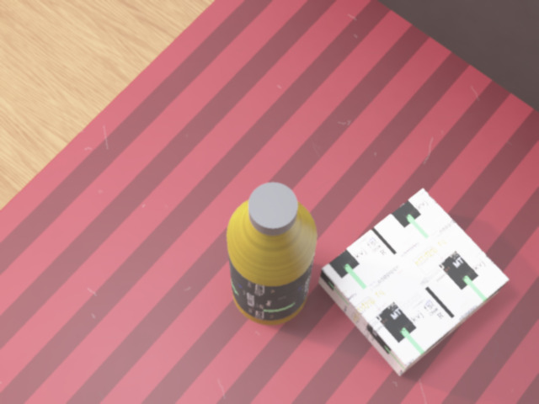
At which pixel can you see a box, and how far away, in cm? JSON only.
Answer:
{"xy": [411, 281], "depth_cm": 68.9}

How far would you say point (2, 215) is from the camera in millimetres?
745

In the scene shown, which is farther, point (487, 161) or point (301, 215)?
point (487, 161)

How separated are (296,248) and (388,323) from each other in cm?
12.8

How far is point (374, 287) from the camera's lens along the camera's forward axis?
2.253 feet

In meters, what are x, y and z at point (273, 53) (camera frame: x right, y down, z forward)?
(0.003, -0.130, 0.803)

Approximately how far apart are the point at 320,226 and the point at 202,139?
125 mm

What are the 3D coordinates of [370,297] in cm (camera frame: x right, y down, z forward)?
(7.5, 7.1, 68.4)

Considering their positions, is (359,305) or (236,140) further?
(236,140)

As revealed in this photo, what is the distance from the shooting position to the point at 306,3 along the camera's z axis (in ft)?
2.698

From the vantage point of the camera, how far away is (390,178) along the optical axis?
2.496 ft

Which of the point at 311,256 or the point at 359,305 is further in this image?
the point at 359,305

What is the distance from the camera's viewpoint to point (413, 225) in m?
0.705

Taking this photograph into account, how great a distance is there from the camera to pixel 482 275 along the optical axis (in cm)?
69.1

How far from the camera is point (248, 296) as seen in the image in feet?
2.145

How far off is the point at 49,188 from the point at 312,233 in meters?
0.260

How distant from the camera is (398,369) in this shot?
689 mm

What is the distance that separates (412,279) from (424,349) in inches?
2.12
